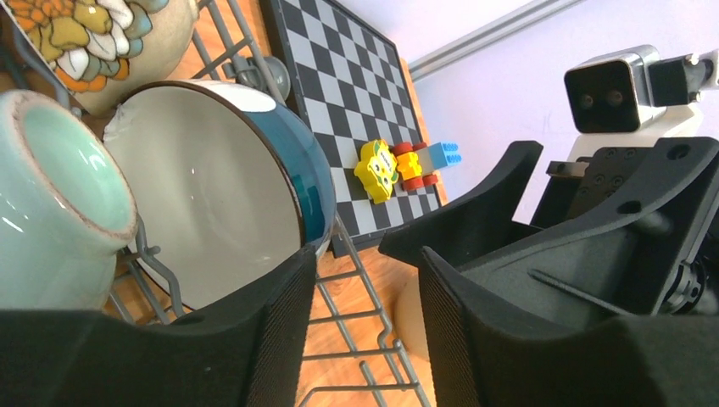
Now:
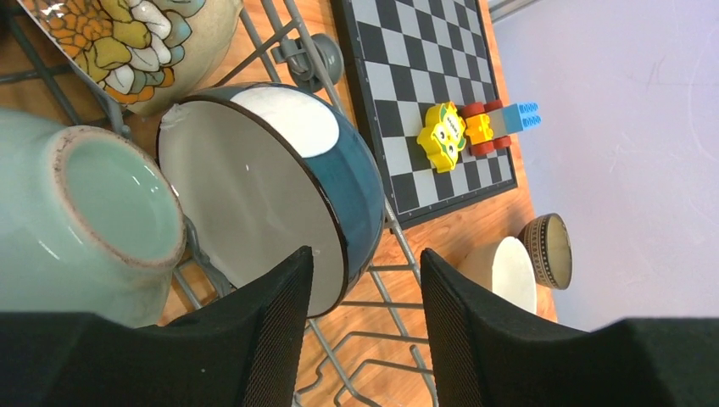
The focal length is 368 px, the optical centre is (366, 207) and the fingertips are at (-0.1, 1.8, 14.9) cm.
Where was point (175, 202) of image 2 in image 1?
[125, 186]
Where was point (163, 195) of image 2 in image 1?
[112, 176]
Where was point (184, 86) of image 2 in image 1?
[137, 82]
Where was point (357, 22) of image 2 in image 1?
[296, 63]
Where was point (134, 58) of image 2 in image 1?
[92, 42]
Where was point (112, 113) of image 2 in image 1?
[60, 99]
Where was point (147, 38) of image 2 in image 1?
[107, 25]
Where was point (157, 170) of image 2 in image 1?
[107, 152]
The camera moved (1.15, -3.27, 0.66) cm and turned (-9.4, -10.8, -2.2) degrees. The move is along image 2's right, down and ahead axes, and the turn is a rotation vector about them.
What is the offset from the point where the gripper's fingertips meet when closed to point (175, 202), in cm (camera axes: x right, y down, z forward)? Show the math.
In image 1: (125, 186)
Lens distortion: small
Without the rotation = (125, 186) rotated by (9.4, 10.8, 2.2) degrees = (212, 122)
Parallax in y = 122 - 202 = -80 px
Pixels from centre = 122 - 207 = -85 px
Depth = (focal length * move down - pixels from centre * move ahead) / parallax = (368 * (-3.27) - (-85) * 0.66) / (-80) = (-1203.36 - (-56.1)) / (-80) = -1147.26 / (-80) = 14.3 cm
Right of the camera = (x - centre x) * depth / focal length = (175 - 366) * 14.3 / 368 = -7.4 cm
Down from the camera = (y - centre y) * depth / focal length = (202 - 207) * 14.3 / 368 = -0.2 cm
Offset = (right, down, depth) - fingertips = (-7.4, -0.2, 14.3) - (-0.1, 1.8, 14.9) = (-7.3, -2.0, -0.6) cm
Would closing now pinch that exact spot? no
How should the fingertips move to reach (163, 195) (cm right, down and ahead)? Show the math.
In image 1: (112, 176)
Lens distortion: small
Without the rotation = (112, 176) rotated by (9.4, 10.8, 2.2) degrees = (201, 112)
Parallax in y = 112 - 195 = -83 px
Pixels from centre = 112 - 207 = -95 px
Depth = (focal length * move down - pixels from centre * move ahead) / parallax = (368 * (-3.27) - (-95) * 0.66) / (-83) = (-1203.36 - (-62.7)) / (-83) = -1140.66 / (-83) = 13.7 cm
Right of the camera = (x - centre x) * depth / focal length = (163 - 366) * 13.7 / 368 = -7.6 cm
Down from the camera = (y - centre y) * depth / focal length = (195 - 207) * 13.7 / 368 = -0.4 cm
Offset = (right, down, depth) - fingertips = (-7.6, -0.4, 13.7) - (-0.1, 1.8, 14.9) = (-7.5, -2.2, -1.2) cm
Would closing now pinch that exact spot? no
